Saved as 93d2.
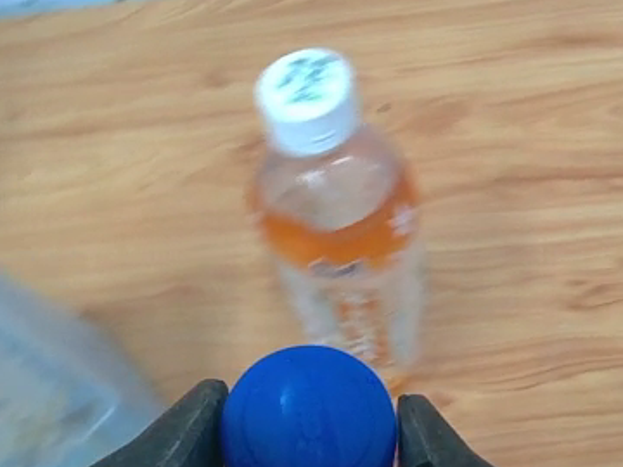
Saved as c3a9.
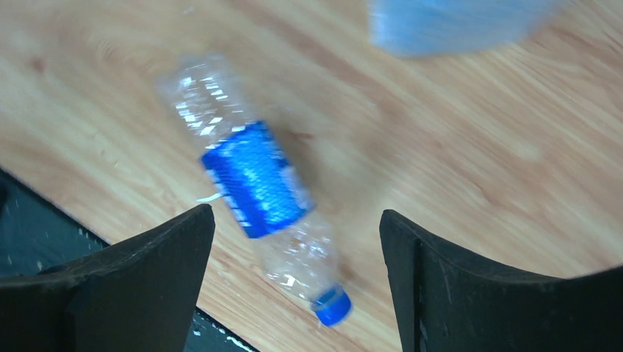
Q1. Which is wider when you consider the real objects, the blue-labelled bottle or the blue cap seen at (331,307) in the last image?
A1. The blue-labelled bottle.

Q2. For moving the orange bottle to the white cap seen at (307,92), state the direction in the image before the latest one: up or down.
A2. Up.

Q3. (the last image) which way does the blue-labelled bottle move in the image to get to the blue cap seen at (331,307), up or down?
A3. Down.

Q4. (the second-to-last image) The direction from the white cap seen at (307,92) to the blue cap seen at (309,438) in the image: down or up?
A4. Down.

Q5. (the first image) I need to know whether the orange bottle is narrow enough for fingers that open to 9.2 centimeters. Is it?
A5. Yep.

